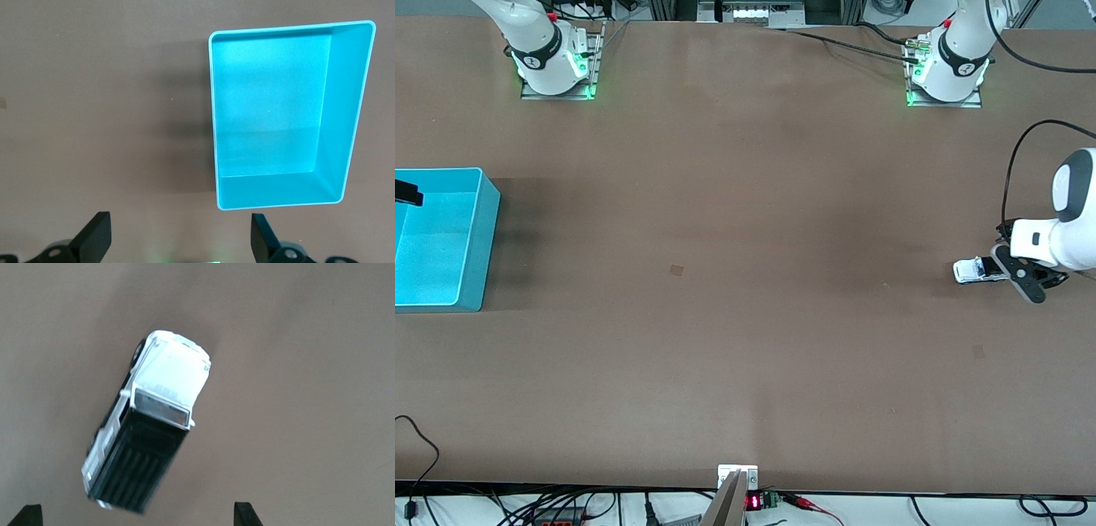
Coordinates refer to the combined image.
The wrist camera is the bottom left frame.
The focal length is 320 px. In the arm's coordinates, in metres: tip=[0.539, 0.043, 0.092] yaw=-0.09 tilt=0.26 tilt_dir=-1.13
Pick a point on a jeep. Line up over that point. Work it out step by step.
Jeep: at (145, 426)
Where the gripper would land: (133, 457)
Gap right in the picture ≈ 0.009 m
Gap up in the picture ≈ 0.022 m
Picture right, in the arm's axes = (cos(yaw), sin(yaw)) = (cos(-0.09), sin(-0.09)) = (0.996, -0.090)
Picture up, in the arm's axes = (-sin(yaw), cos(yaw)) = (0.090, 0.996)
Move = gap right × picture right + gap up × picture up = 0.009 × (0.996, -0.090) + 0.022 × (0.090, 0.996) = (0.011, 0.021) m
Goal = tip + move = (0.539, 0.043) + (0.011, 0.021) = (0.550, 0.064) m
Length of the move = √(0.011² + 0.021²) = 0.024 m
Lined up before the move (within 0.02 m)? 0.024 ≥ 0.02, so no
